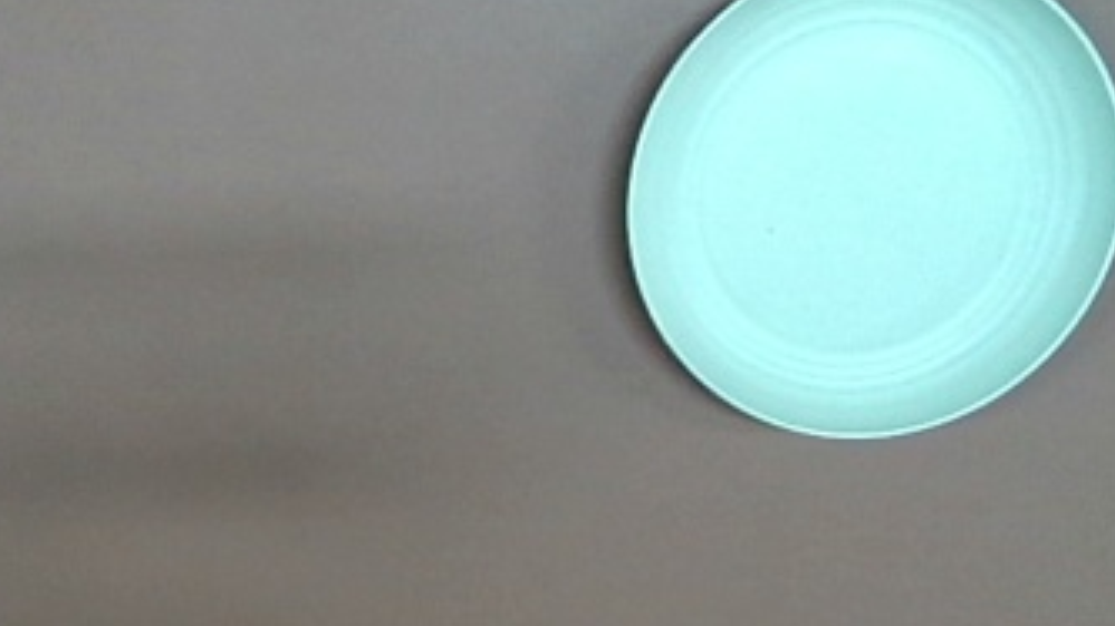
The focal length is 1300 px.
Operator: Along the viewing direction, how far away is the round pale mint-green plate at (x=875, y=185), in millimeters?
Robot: The camera is separated from the round pale mint-green plate at (x=875, y=185) by 601 millimeters.
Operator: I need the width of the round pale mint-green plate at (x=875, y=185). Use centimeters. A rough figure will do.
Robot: The round pale mint-green plate at (x=875, y=185) is approximately 22 centimeters in width.
